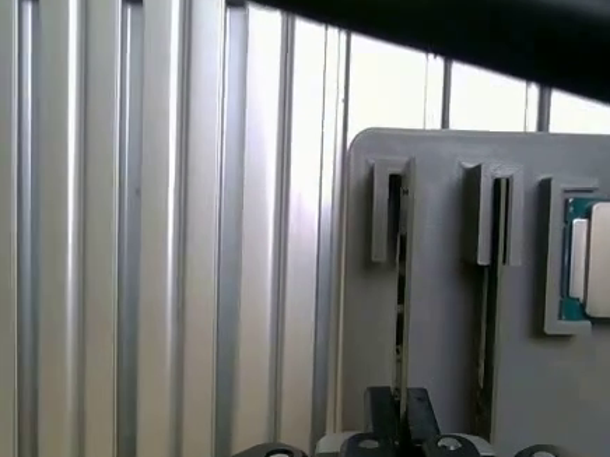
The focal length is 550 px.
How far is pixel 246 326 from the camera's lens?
219 mm

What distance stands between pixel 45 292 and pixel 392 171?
144 millimetres

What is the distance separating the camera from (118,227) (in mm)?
224

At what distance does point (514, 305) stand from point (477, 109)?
3.04 inches

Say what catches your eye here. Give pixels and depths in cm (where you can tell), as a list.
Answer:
- grey holder [607,396]: 19.8 cm
- thin ram [400,324]

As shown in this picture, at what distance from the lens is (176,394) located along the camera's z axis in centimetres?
22.1

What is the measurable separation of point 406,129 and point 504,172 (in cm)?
4.3

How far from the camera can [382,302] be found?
0.684 feet

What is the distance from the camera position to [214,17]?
22.2 centimetres

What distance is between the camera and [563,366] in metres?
0.200

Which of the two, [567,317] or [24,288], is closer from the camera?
[567,317]

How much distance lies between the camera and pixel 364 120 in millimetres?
216

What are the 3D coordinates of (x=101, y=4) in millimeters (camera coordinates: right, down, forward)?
(-78, -86, 225)

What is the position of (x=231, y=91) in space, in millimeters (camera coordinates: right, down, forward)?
(-28, -53, 221)

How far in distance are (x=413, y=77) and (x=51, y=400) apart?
0.630 ft

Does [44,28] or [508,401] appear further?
[44,28]

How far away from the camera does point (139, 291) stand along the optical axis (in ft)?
0.732
